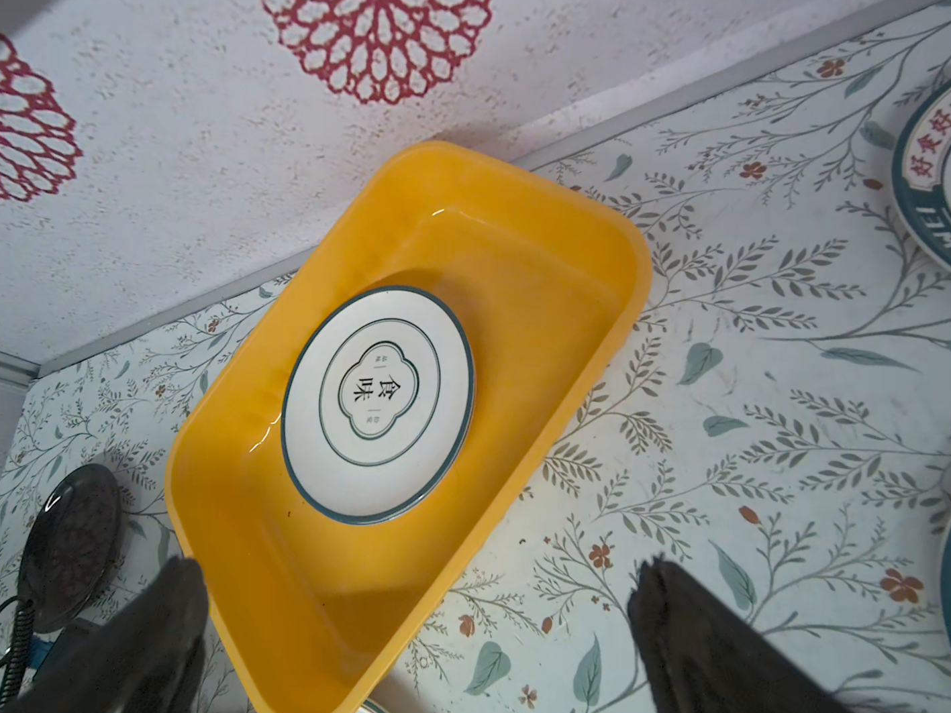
Question: From the camera's perspective, does the shallow rectangular yellow-orange plastic bin near x=323, y=591 sit right or left of the hand?
Answer: Left.

Question: Would going 380 mm forward take the gripper's fingertips beyond the shallow rectangular yellow-orange plastic bin near x=323, y=591? (yes/no)
Answer: Yes.

